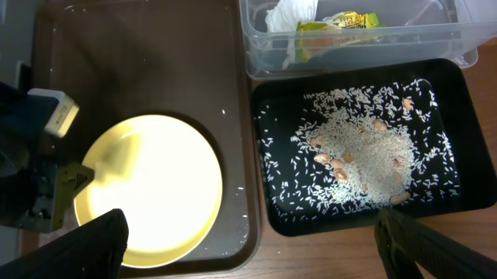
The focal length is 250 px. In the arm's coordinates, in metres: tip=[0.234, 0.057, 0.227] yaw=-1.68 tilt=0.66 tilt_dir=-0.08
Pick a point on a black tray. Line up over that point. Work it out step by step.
Black tray: pixel (278, 95)
Going straight down, the gripper lands at: (251, 206)
Offset right in the picture ≈ 0.037 m
Offset up in the picture ≈ 0.148 m
Picture right, in the arm's axes = (cos(yaw), sin(yaw)) = (cos(-1.68), sin(-1.68)) = (-0.109, -0.994)
Picture up, in the arm's axes = (-sin(yaw), cos(yaw)) = (0.994, -0.109)
Move = offset right × picture right + offset up × picture up = 0.037 × (-0.109, -0.994) + 0.148 × (0.994, -0.109) = (0.143, -0.053) m
New position = tip + move = (0.234, 0.057) + (0.143, -0.053) = (0.377, 0.004) m
Distance to move = √(0.143² + (-0.053)²) = 0.153 m
Lined up already (within 0.02 m)? 0.153 ≥ 0.02, so no
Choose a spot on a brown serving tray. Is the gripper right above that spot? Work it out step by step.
Brown serving tray: pixel (142, 56)
Going straight down, the gripper lands at: (251, 206)
Offset right in the picture ≈ -0.160 m
Offset up in the picture ≈ 0.210 m
Picture right, in the arm's axes = (cos(yaw), sin(yaw)) = (cos(-1.68), sin(-1.68)) = (-0.109, -0.994)
Picture up, in the arm's axes = (-sin(yaw), cos(yaw)) = (0.994, -0.109)
Move = offset right × picture right + offset up × picture up = -0.160 × (-0.109, -0.994) + 0.210 × (0.994, -0.109) = (0.226, 0.136) m
New position = tip + move = (0.234, 0.057) + (0.226, 0.136) = (0.460, 0.193) m
Distance to move = √(0.226² + 0.136²) = 0.264 m
Lined up (within 0.02 m)? 0.264 ≥ 0.02, so no
